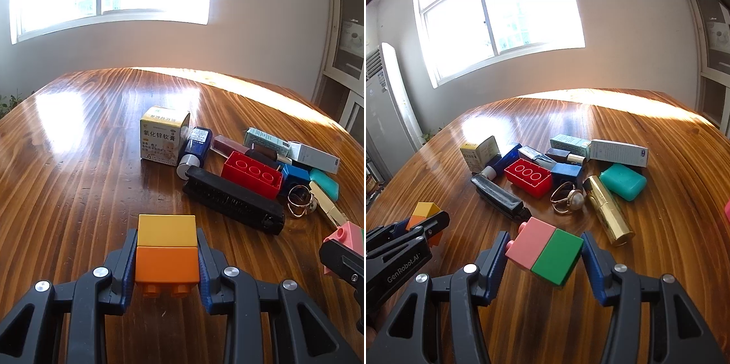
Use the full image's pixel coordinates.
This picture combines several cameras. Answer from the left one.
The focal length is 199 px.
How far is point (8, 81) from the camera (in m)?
1.013
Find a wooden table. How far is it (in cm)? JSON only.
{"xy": [54, 177], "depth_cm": 20.1}
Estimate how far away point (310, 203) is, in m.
0.160
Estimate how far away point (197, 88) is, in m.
0.464
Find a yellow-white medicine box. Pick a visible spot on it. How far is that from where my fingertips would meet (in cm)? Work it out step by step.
Where the fingertips would meet: at (163, 234), depth ≈ 13.1 cm
Yellow-white medicine box: at (163, 140), depth ≈ 20.3 cm
Forward = object depth - fingertip depth = 20.3 - 13.1 = 7.2 cm
Right of the fingertips ≈ 0.0 cm
Down from the fingertips ≈ -7.9 cm
Straight-line distance = √(forward² + right² + down²) = √(7.2² + 0.0² + (-7.9)²) = 10.7 cm
